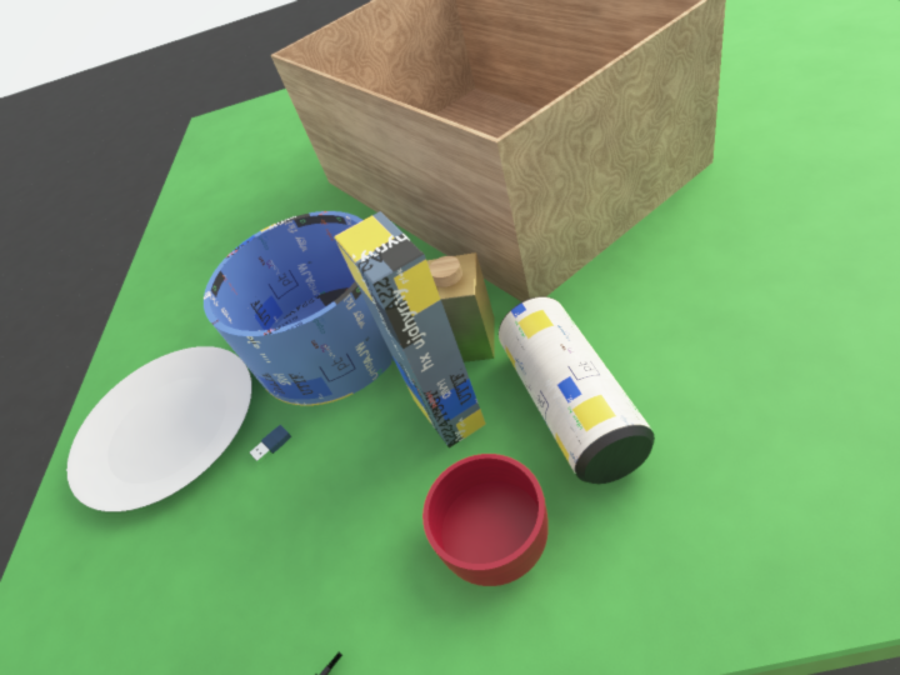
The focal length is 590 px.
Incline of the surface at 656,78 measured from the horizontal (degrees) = 90
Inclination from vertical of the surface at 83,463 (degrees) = 69
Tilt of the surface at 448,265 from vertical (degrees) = 90
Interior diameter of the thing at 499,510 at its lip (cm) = 6.7
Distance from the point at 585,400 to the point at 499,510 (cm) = 9.1
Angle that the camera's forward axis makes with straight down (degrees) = 45
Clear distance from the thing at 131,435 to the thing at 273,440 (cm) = 1.7
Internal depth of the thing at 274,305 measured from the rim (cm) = 8.4
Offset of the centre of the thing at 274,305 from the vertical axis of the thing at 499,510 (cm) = 23.6
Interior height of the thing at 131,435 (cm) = 1.0
